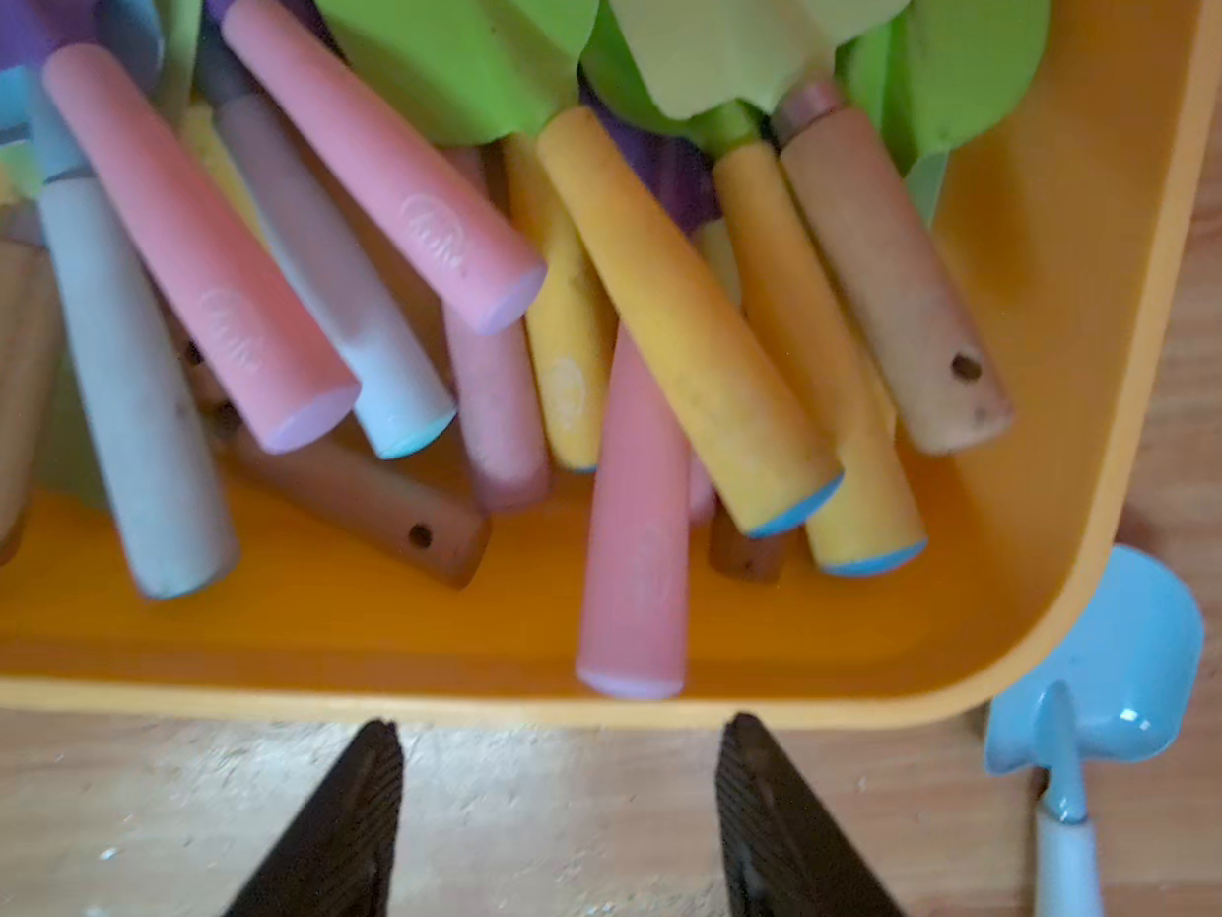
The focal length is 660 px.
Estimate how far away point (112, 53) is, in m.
0.163
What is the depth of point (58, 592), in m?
0.176
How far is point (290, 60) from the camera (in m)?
0.161
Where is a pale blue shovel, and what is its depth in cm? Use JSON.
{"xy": [1099, 705], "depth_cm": 24.3}
